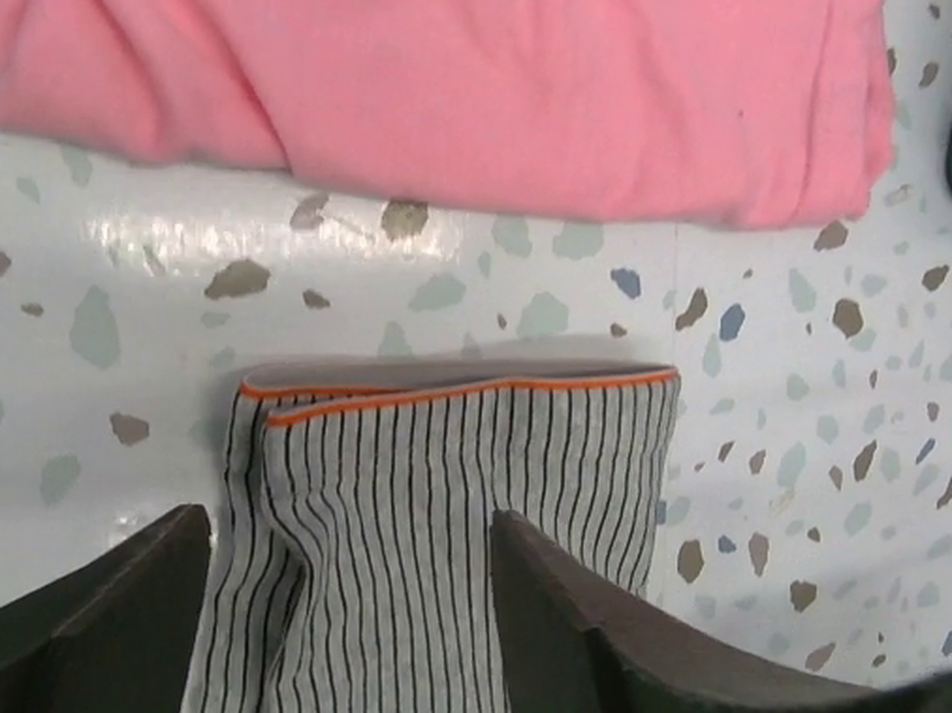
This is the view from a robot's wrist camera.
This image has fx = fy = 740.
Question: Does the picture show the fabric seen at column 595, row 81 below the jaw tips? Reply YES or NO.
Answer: NO.

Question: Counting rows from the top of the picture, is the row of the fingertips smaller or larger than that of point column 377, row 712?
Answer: The row number is smaller for the fingertips.

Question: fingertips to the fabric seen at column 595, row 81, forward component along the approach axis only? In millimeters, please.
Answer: The approach depth from the fingertips to the fabric seen at column 595, row 81 is about 156 millimetres.

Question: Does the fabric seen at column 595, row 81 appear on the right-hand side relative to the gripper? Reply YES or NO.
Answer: YES

